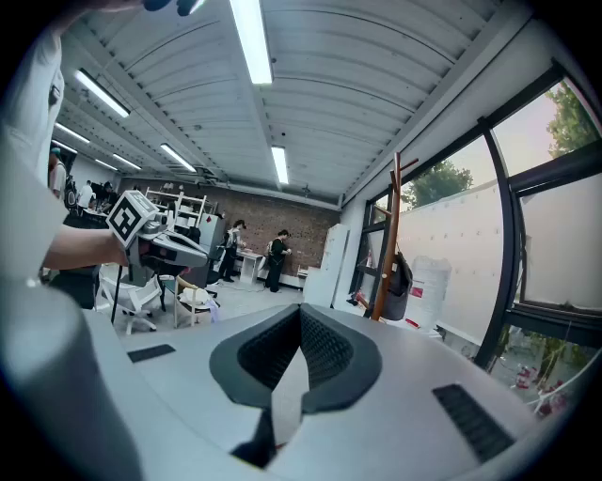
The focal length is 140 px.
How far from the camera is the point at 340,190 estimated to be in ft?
11.599

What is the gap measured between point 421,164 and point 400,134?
49.0cm

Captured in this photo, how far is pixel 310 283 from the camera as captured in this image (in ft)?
10.214

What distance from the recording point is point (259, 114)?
4.730 feet

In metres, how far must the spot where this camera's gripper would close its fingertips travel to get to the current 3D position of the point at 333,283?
3.058

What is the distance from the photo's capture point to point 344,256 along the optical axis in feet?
9.838

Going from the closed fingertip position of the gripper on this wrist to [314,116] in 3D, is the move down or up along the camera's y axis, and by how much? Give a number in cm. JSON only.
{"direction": "up", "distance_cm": 163.5}

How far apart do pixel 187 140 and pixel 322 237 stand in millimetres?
4056

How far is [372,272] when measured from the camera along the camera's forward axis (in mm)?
2251

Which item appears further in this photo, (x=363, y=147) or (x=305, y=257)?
(x=305, y=257)

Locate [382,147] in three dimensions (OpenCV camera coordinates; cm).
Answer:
(119.6, -134.3, 177.3)

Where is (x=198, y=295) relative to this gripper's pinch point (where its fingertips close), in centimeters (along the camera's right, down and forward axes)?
(-99.3, 51.1, 103.5)

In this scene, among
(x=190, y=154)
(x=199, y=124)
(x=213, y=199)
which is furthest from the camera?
(x=213, y=199)

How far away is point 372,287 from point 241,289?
2623mm

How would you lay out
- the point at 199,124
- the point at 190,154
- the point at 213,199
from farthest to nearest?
the point at 213,199 → the point at 190,154 → the point at 199,124

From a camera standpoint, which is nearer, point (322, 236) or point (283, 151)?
point (283, 151)

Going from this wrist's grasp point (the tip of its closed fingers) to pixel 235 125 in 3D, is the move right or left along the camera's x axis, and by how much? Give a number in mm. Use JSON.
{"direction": "left", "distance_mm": 1084}

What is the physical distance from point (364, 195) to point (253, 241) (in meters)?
3.132

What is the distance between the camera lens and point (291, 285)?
379.8 centimetres

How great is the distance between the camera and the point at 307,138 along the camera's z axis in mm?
1991

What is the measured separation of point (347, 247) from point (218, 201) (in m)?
3.930

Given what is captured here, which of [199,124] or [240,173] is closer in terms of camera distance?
[199,124]

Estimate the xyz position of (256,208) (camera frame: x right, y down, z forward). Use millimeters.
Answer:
(-1361, -856, 4030)

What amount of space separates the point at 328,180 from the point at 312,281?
2370 millimetres

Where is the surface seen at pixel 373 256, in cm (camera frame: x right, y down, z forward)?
(132.6, 37.0, 248.2)

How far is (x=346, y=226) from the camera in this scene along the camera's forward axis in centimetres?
303.2

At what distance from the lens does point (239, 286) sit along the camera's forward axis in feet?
10.104
